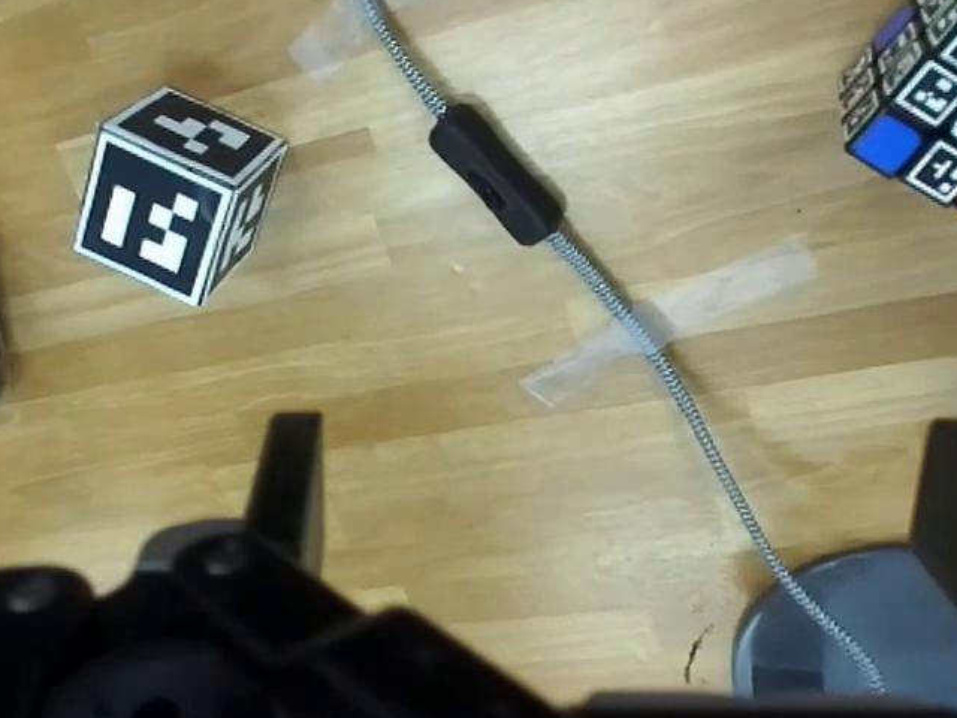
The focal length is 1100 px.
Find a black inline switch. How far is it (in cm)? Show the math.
Location: (527, 208)
Edges: (442, 115), (551, 233)
Size in pixels = sqrt((551 - 442)^2 + (233 - 115)^2) = 161 px
Real size: about 6.0 cm
Depth = focal length * real size / size in pixels = 1100 * 6.0 / 161 = 41.0 cm
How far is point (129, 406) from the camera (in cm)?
52.1
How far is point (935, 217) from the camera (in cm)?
39.8
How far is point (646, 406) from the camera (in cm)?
45.8
